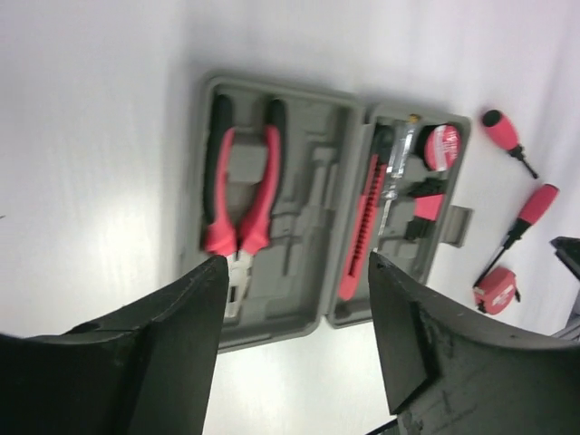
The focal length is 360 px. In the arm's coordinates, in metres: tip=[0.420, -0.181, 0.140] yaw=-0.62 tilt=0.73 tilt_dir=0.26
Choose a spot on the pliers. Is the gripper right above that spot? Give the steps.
Pliers: at (261, 210)
Going straight down, the gripper lands at: (223, 206)
Offset right in the picture ≈ 0.027 m
Offset up in the picture ≈ -0.008 m
Picture right, in the arm's axes = (cos(yaw), sin(yaw)) = (cos(-0.62), sin(-0.62)) = (0.814, -0.581)
Picture up, in the arm's axes = (-sin(yaw), cos(yaw)) = (0.581, 0.814)
Move = offset right × picture right + offset up × picture up = 0.027 × (0.814, -0.581) + (-0.008) × (0.581, 0.814) = (0.017, -0.022) m
Goal = tip + move = (0.420, -0.181) + (0.017, -0.022) = (0.437, -0.203) m
Length of the move = √(0.017² + (-0.022)²) = 0.028 m
Lined up (within 0.02 m)? 0.028 ≥ 0.02, so no
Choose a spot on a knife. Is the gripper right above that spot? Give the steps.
Knife: at (360, 227)
Going straight down, the gripper lands at: (223, 206)
Offset right in the picture ≈ 0.121 m
Offset up in the picture ≈ -0.040 m
Picture right, in the arm's axes = (cos(yaw), sin(yaw)) = (cos(-0.62), sin(-0.62)) = (0.814, -0.581)
Picture up, in the arm's axes = (-sin(yaw), cos(yaw)) = (0.581, 0.814)
Move = offset right × picture right + offset up × picture up = 0.121 × (0.814, -0.581) + (-0.040) × (0.581, 0.814) = (0.075, -0.103) m
Goal = tip + move = (0.420, -0.181) + (0.075, -0.103) = (0.495, -0.284) m
Length of the move = √(0.075² + (-0.103)²) = 0.127 m
Lined up (within 0.02 m)? 0.127 ≥ 0.02, so no
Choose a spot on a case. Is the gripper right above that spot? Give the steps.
Case: at (313, 194)
Going straight down, the gripper lands at: (223, 206)
Offset right in the picture ≈ 0.073 m
Offset up in the picture ≈ -0.004 m
Picture right, in the arm's axes = (cos(yaw), sin(yaw)) = (cos(-0.62), sin(-0.62)) = (0.814, -0.581)
Picture up, in the arm's axes = (-sin(yaw), cos(yaw)) = (0.581, 0.814)
Move = offset right × picture right + offset up × picture up = 0.073 × (0.814, -0.581) + (-0.004) × (0.581, 0.814) = (0.057, -0.046) m
Goal = tip + move = (0.420, -0.181) + (0.057, -0.046) = (0.477, -0.227) m
Length of the move = √(0.057² + (-0.046)²) = 0.073 m
Lined up (within 0.02 m)? 0.073 ≥ 0.02, so no
